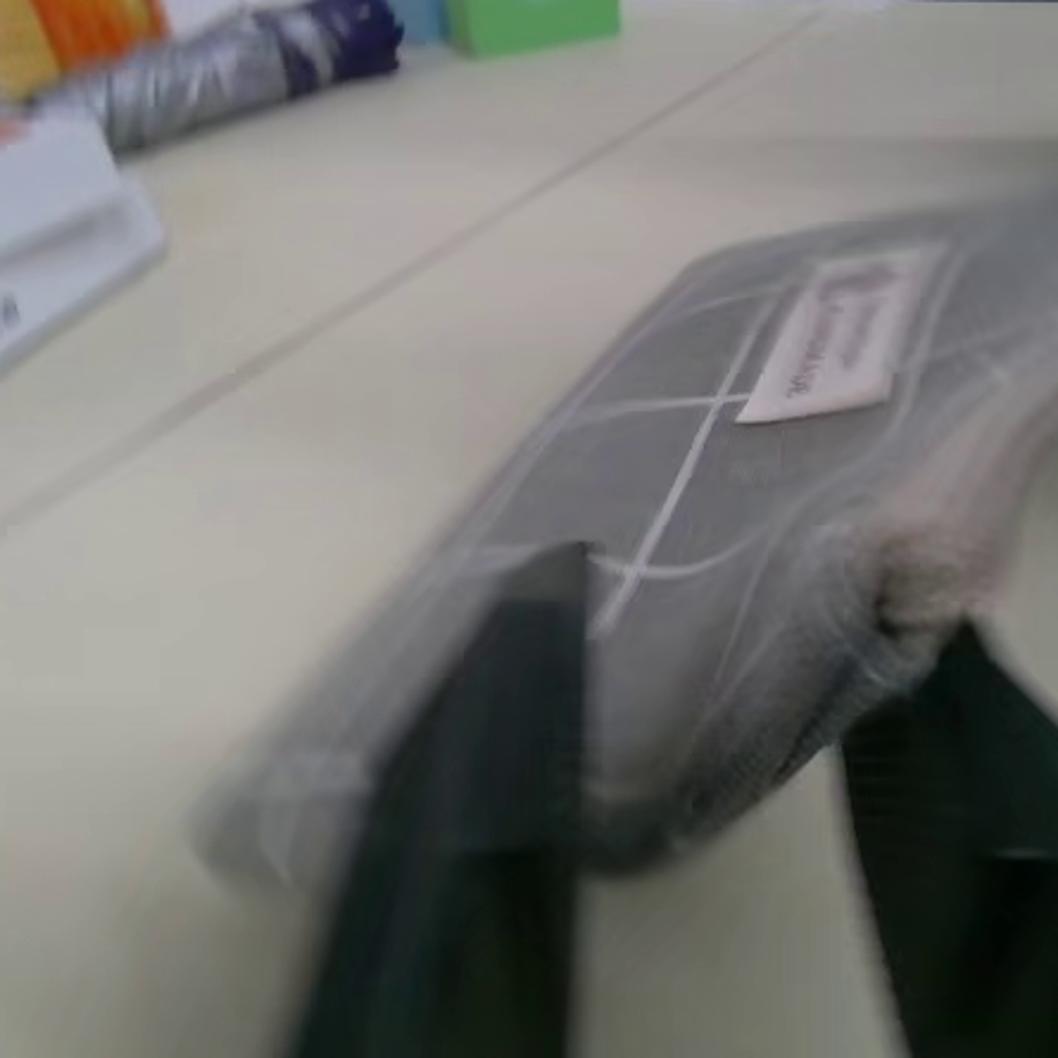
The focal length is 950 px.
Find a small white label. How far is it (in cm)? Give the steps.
Position in the image: (835, 355)
Endpoints: (790, 313), (897, 363)
Apparent span = √((897 − 790)² + (363 − 313)²) = 118 px
Actual span ≈ 2.0 cm
Depth = focal length × actual span / apparent span = 950 × 2.0 / 118 = 16.1 cm
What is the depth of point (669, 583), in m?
0.109
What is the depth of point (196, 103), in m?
0.463
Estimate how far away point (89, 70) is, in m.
0.444
